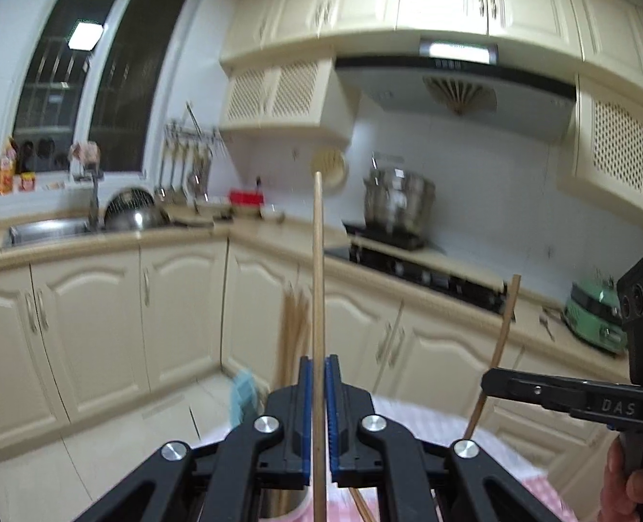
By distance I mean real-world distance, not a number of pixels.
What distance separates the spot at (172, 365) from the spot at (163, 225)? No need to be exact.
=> 63 cm.
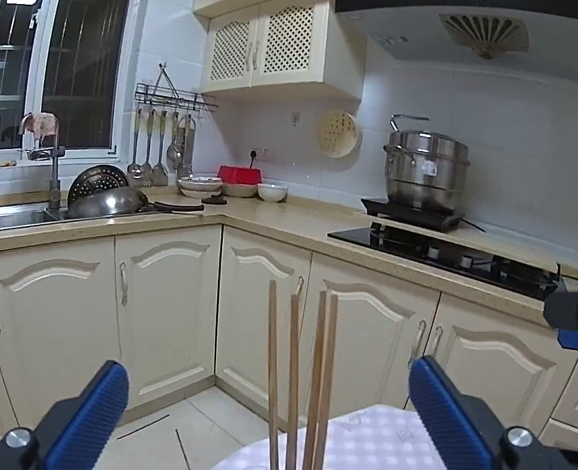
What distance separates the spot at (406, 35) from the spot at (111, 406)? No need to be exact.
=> 139 cm.
